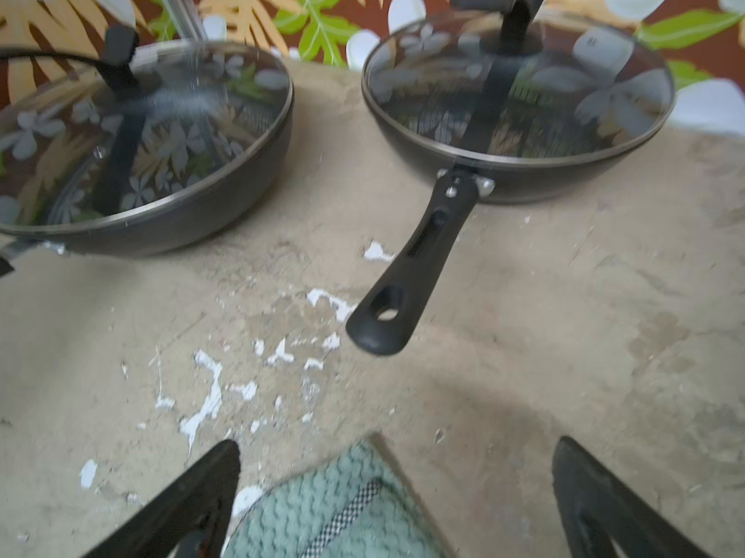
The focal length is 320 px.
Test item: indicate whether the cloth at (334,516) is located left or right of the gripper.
left
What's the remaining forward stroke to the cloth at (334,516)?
4.9cm
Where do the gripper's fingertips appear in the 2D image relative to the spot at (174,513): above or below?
above
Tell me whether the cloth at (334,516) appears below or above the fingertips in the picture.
below
